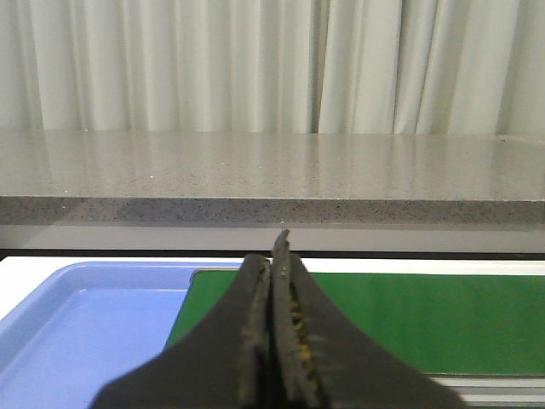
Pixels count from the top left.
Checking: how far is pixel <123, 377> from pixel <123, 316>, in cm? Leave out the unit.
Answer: 46.1
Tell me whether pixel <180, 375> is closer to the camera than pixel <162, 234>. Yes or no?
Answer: yes
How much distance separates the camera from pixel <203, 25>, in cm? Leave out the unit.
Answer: 114.2
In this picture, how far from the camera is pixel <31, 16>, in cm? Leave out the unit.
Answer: 110.6
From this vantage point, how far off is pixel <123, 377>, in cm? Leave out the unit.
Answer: 6.1
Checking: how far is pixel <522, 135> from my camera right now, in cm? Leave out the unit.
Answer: 119.4
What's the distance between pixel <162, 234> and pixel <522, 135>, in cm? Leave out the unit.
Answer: 106.0
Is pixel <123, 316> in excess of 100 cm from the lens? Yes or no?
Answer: no
